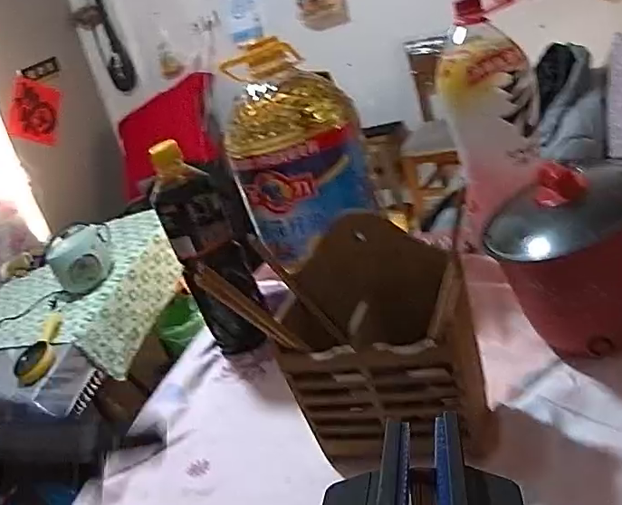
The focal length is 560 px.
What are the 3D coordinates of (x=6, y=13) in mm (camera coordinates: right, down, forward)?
(-1722, -1298, 2521)

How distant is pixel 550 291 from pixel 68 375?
1535 mm

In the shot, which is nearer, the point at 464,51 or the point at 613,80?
the point at 464,51

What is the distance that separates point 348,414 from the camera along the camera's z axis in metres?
0.43

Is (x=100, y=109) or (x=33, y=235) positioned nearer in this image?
(x=33, y=235)

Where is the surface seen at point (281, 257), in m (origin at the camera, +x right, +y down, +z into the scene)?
(-0.038, 0.006, 0.700)

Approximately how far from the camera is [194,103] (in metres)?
2.85

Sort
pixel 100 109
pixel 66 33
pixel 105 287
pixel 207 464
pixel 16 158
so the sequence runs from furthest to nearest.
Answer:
pixel 100 109
pixel 66 33
pixel 16 158
pixel 105 287
pixel 207 464

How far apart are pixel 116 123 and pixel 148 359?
174.2cm

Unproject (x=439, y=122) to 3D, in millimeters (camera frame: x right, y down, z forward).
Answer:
(584, -613, 2506)

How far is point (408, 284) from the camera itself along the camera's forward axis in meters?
0.42

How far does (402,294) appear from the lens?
1.385ft

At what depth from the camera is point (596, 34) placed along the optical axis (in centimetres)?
210.1

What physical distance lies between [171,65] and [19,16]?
0.97 meters

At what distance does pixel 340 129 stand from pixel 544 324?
31.8 centimetres

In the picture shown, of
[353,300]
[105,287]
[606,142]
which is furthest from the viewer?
[105,287]

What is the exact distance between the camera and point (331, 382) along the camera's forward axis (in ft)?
1.38

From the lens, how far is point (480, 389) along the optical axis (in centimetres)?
41.6

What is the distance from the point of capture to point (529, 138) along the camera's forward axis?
1.788 ft

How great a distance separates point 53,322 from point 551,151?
61.99 inches

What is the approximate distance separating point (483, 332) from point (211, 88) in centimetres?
272.6

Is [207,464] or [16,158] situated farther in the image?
[16,158]

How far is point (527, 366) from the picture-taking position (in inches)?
18.75
